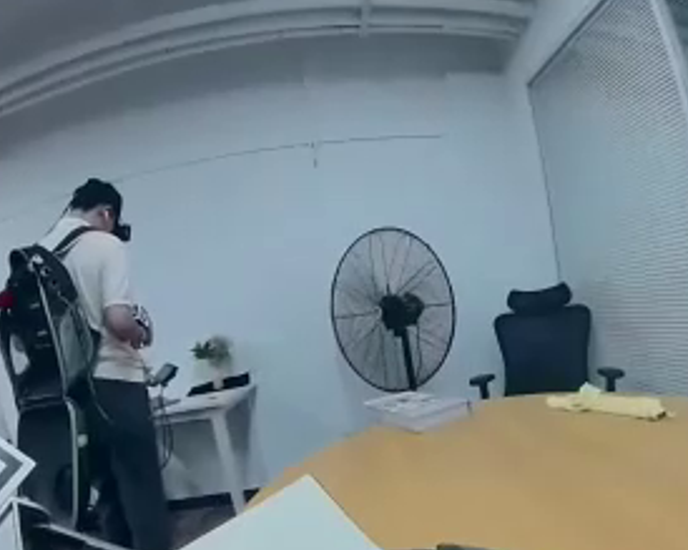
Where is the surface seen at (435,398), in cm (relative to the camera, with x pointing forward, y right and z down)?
(94.3, 23.6, 32.4)

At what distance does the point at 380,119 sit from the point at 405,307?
132.6 centimetres

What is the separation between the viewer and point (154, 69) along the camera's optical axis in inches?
99.75

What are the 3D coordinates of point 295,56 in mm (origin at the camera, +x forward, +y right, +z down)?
(2515, -369, -1460)

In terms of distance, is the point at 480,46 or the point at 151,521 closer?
the point at 151,521

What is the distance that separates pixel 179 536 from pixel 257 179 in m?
2.12

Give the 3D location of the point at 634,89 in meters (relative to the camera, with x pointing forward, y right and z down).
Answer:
(1.275, 1.153, -0.862)

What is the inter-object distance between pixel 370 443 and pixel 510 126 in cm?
233.7

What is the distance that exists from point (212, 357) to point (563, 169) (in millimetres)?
2252

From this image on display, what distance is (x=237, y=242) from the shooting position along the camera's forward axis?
234.6 centimetres

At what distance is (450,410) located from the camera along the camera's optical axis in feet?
2.75

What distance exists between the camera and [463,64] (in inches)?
97.61

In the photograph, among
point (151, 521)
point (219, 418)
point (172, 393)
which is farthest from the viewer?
point (172, 393)

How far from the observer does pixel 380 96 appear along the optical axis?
245.6 centimetres

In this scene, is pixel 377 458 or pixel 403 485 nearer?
pixel 403 485

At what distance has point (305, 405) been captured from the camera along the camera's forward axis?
2212 mm

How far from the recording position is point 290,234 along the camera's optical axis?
2.34 meters

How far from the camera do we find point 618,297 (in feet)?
4.81

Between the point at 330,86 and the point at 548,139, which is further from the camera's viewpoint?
the point at 330,86

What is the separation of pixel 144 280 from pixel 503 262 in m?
2.19

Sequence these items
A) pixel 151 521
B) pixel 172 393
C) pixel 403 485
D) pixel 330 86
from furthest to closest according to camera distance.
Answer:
pixel 330 86 → pixel 172 393 → pixel 151 521 → pixel 403 485

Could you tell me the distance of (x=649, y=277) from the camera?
1267 mm

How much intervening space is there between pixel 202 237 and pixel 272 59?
1259 millimetres
